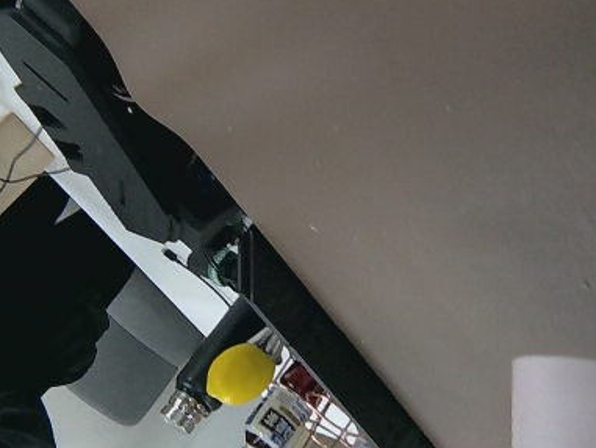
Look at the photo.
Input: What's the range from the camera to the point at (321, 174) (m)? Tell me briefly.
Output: In camera coordinates, the point at (321, 174) has a depth of 0.522 meters.
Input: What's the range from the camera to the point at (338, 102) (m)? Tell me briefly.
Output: In camera coordinates, the point at (338, 102) has a depth of 0.450 meters.
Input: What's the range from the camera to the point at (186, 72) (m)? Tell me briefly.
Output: In camera coordinates, the point at (186, 72) has a depth of 0.525 meters.
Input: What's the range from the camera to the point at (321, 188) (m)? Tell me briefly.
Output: In camera coordinates, the point at (321, 188) has a depth of 0.536 meters.
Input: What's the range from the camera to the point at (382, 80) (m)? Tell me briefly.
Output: In camera coordinates, the point at (382, 80) has a depth of 0.412 meters.
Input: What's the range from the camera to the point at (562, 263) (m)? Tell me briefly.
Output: In camera coordinates, the point at (562, 263) has a depth of 0.437 meters.
